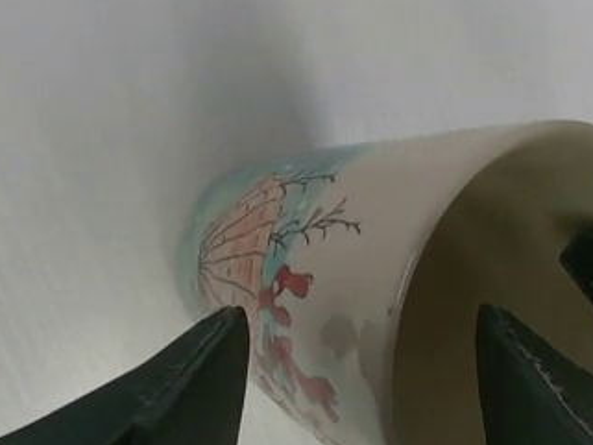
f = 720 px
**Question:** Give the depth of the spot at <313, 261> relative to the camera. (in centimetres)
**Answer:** approximately 14.8 cm

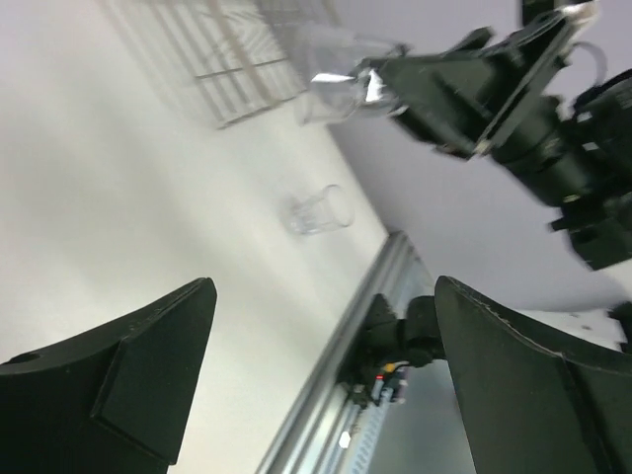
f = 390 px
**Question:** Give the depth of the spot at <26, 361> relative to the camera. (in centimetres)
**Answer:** approximately 7.1 cm

